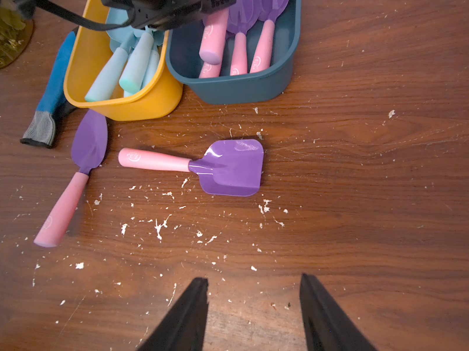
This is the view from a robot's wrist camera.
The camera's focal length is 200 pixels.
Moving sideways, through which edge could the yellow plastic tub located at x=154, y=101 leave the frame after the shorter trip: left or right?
left
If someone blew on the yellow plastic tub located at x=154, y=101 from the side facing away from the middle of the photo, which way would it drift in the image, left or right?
right
